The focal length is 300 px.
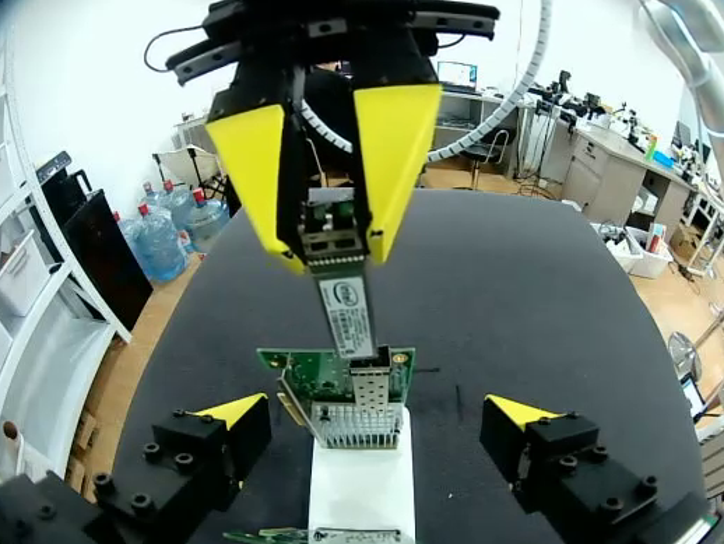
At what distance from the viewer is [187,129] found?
2.082 meters

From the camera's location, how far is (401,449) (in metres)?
0.199

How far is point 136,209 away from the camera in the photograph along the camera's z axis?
162.0 cm

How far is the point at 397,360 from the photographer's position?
123 millimetres

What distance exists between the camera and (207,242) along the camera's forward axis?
1.381 metres

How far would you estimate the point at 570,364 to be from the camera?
0.249 metres

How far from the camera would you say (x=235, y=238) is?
44.7 centimetres

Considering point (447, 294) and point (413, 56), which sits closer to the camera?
point (413, 56)

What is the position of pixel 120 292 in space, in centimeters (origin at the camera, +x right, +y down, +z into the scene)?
(-130.0, 8.4, 118.6)

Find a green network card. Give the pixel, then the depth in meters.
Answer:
(331, 367), 0.125 meters

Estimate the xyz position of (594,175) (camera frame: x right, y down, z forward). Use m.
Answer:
(1.426, -0.633, 1.330)

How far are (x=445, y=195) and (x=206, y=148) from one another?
2.769m

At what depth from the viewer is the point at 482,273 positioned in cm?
36.0

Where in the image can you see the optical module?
(348, 311)

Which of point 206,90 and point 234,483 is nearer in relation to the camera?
point 234,483

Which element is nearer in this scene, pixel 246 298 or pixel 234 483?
pixel 234 483

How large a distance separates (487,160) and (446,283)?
173.6cm

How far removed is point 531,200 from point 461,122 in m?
2.166

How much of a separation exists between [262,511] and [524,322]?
328 millimetres
